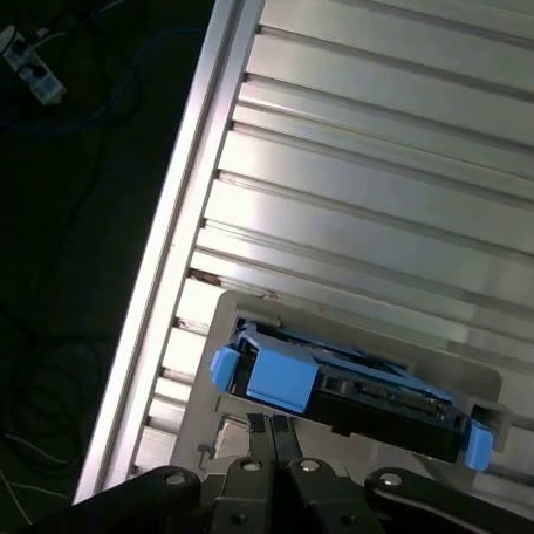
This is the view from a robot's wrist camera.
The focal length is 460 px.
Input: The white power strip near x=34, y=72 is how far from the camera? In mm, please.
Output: The camera is 1205 mm from the white power strip near x=34, y=72.
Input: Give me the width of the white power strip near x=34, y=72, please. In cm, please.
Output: Approximately 7.3 cm.
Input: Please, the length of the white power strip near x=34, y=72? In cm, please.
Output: Estimated 23.9 cm.
